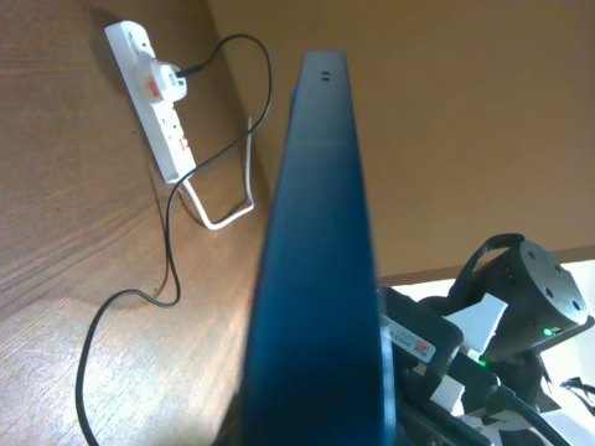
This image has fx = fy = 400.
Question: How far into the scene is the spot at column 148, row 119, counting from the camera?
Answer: Estimated at 53.9 cm.

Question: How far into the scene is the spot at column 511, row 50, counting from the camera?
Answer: Estimated at 74.1 cm.

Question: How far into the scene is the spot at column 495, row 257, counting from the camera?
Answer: Estimated at 25.0 cm.

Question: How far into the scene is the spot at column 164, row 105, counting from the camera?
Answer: Estimated at 55.2 cm.

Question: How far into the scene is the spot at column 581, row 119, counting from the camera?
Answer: Estimated at 75.1 cm.

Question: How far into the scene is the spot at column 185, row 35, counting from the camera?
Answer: Estimated at 72.3 cm.

